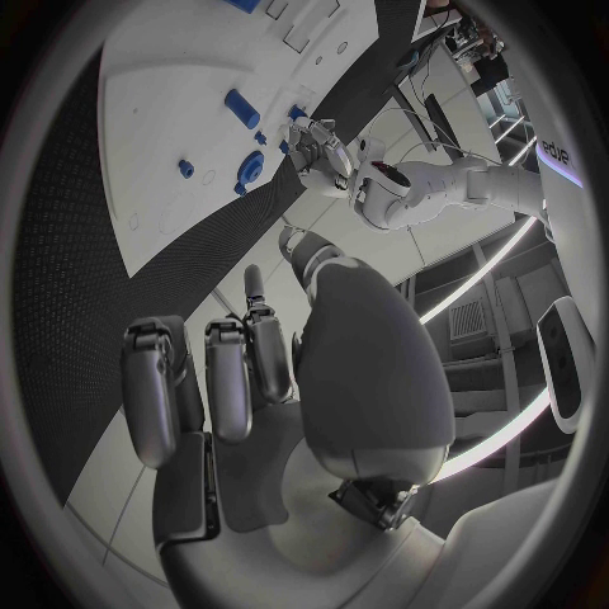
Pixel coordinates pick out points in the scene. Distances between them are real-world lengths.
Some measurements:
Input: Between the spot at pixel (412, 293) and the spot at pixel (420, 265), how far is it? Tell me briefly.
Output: About 1.34 metres apart.
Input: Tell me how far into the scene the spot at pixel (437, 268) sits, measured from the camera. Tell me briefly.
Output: 2.32 metres, roughly.
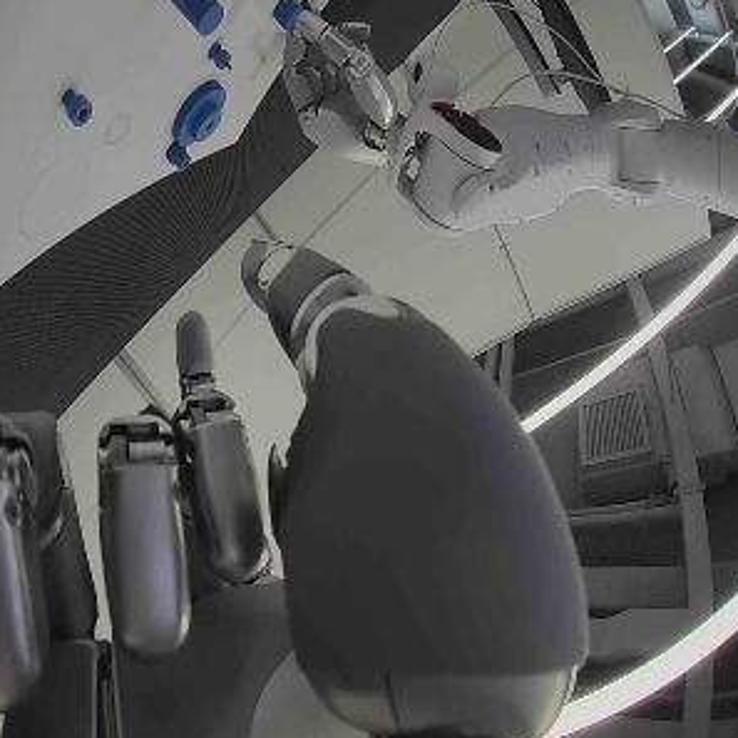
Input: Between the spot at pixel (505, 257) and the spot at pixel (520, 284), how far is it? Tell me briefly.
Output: About 0.12 metres apart.
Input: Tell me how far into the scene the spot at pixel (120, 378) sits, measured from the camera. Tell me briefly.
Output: 0.97 metres, roughly.
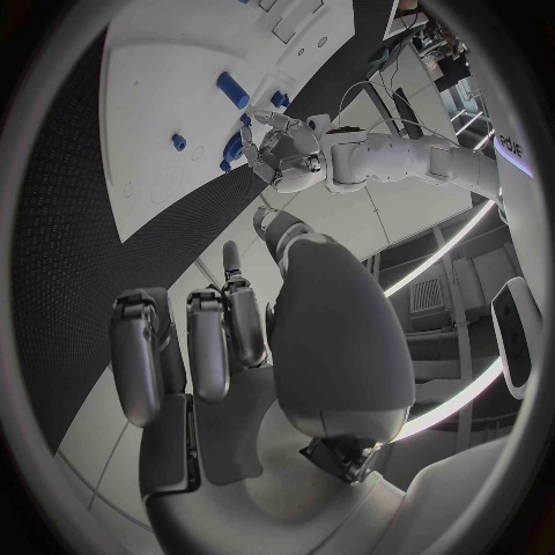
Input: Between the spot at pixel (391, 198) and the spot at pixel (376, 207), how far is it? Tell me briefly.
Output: About 0.17 metres apart.
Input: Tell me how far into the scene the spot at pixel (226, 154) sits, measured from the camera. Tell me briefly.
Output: 0.26 metres, roughly.
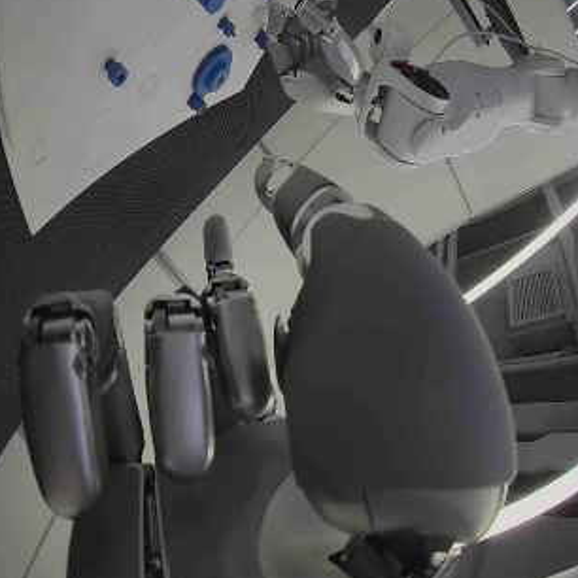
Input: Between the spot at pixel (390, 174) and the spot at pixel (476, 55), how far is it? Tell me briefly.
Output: About 0.73 metres apart.
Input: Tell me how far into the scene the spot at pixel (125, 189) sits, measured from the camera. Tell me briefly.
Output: 0.33 metres, roughly.
